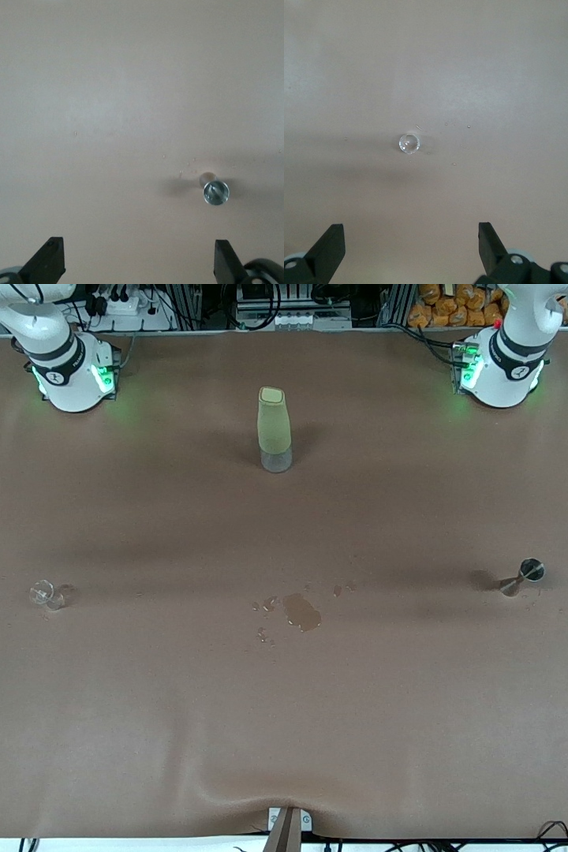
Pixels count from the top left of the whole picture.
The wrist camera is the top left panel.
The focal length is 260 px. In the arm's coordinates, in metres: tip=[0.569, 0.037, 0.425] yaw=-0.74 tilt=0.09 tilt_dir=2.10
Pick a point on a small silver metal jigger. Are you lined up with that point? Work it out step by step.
Small silver metal jigger: pixel (215, 192)
Spot straight below the gripper: (168, 170)
Gap right in the picture ≈ 0.092 m
Gap up in the picture ≈ -0.030 m
Picture right, in the arm's axes = (cos(yaw), sin(yaw)) = (cos(-0.74), sin(-0.74)) = (0.738, -0.674)
Picture up, in the arm's axes = (-sin(yaw), cos(yaw)) = (0.674, 0.738)
Move = gap right × picture right + gap up × picture up = 0.092 × (0.738, -0.674) + (-0.030) × (0.674, 0.738) = (0.048, -0.084) m
New position = tip + move = (0.569, 0.037) + (0.048, -0.084) = (0.617, -0.047) m
Length of the move = √(0.048² + (-0.084)²) = 0.097 m
Lined up (within 0.02 m)? 0.097 ≥ 0.02, so no
